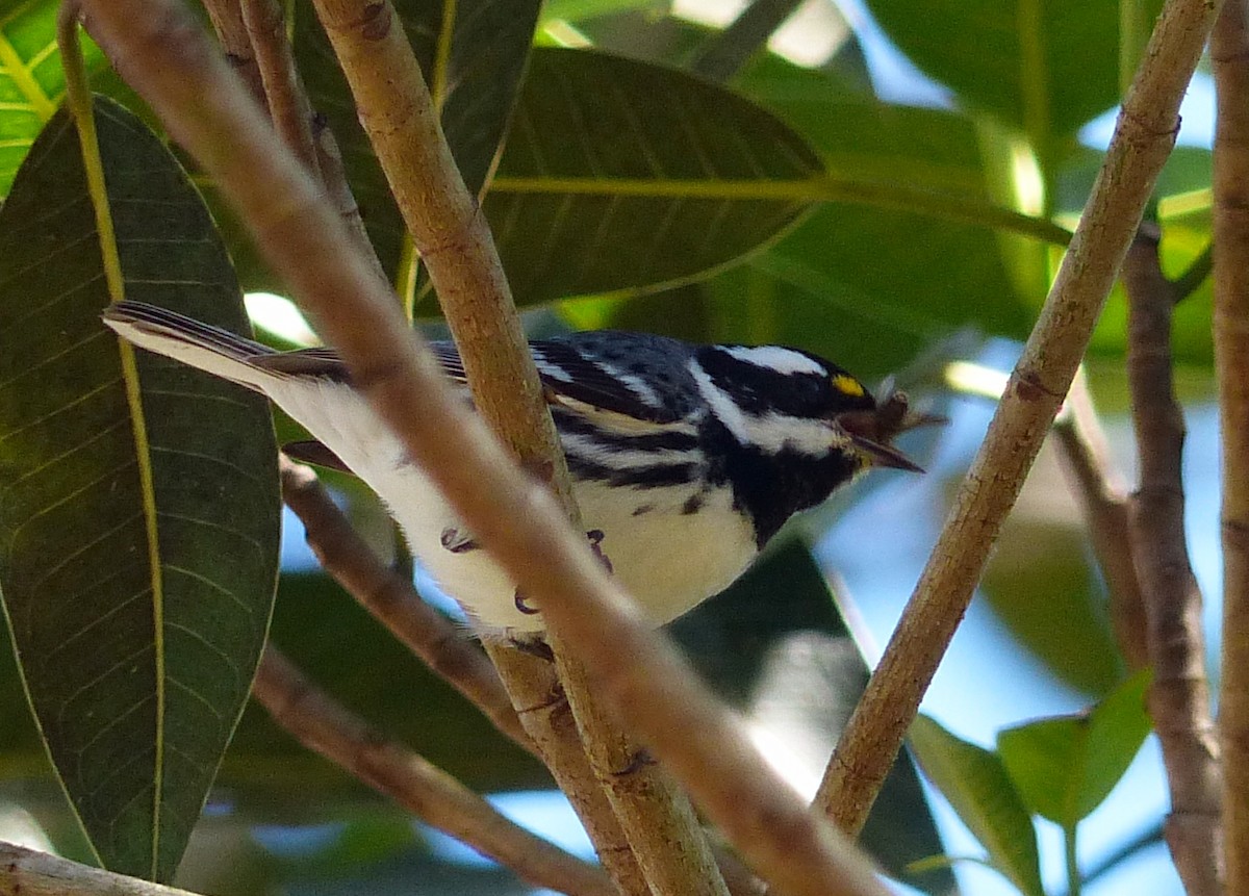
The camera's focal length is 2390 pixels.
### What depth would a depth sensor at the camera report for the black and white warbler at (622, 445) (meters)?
approximately 0.345 m

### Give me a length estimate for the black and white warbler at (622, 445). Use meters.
approximately 0.120 m

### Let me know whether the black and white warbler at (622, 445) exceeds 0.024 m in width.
yes

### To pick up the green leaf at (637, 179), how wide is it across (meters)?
approximately 0.036 m

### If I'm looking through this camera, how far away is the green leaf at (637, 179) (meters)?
approximately 0.378 m

